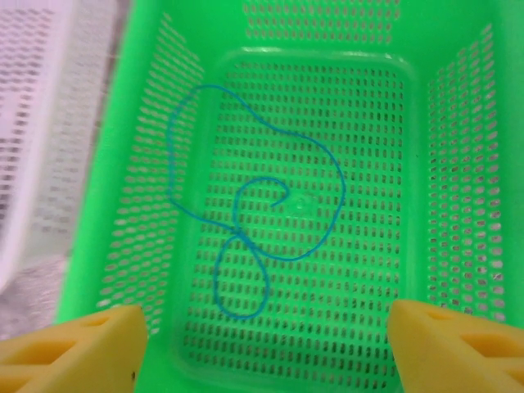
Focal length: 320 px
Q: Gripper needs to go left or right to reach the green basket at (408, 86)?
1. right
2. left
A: 1.
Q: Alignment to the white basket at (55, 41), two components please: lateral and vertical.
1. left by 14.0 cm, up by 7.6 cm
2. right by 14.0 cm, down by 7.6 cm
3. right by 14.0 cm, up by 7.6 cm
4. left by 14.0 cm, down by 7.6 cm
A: 1.
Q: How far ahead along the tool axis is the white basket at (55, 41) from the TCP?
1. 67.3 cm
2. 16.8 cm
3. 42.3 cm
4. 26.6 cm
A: 2.
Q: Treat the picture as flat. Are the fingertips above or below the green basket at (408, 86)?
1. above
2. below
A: 2.
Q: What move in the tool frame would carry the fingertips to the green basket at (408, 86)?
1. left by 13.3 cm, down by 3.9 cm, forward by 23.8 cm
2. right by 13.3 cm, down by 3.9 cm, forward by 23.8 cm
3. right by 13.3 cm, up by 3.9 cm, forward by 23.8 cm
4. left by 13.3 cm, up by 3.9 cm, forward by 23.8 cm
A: 3.
